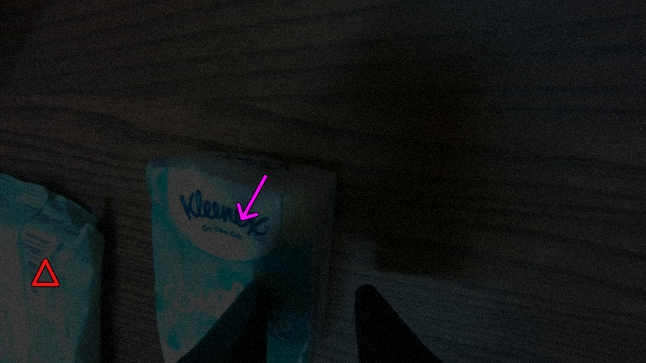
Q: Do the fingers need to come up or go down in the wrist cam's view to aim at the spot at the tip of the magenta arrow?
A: In the picture, up.
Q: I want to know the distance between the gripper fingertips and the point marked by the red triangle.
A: roughly 10.9 centimetres
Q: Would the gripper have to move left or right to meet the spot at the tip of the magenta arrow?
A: Left, that's it.
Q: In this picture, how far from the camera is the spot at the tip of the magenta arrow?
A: 8.5 centimetres.
